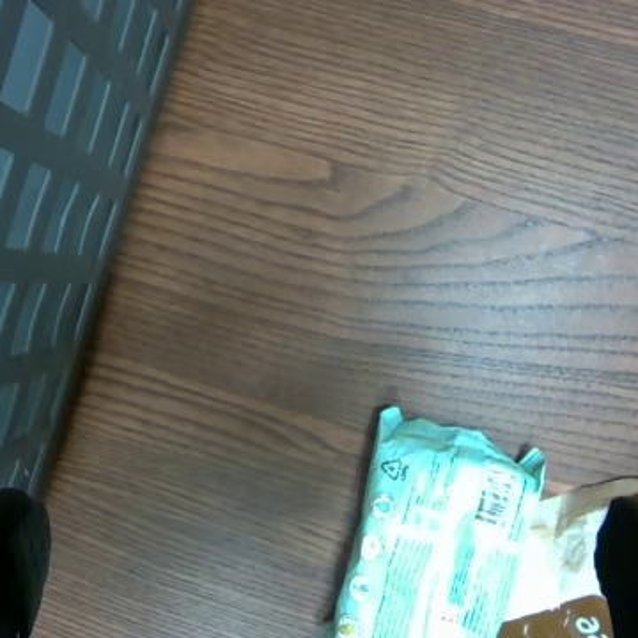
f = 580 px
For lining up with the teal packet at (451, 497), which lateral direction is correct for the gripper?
Right
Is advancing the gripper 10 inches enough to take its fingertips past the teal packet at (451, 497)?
Yes
